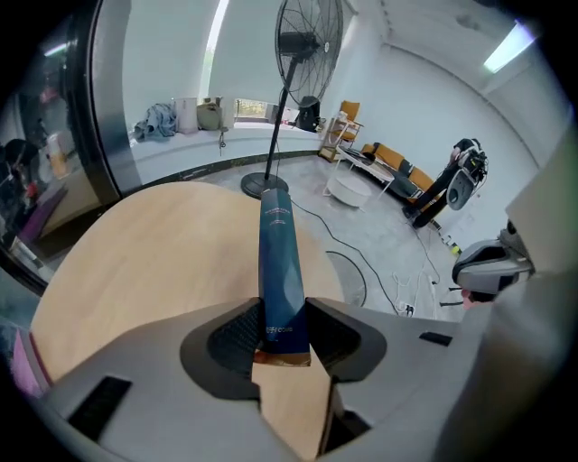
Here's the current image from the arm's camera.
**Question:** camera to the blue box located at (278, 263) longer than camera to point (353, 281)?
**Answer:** No.

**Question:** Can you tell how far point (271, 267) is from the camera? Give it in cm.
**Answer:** 10.3

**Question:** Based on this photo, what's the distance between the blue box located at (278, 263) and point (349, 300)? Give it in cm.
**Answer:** 75.2

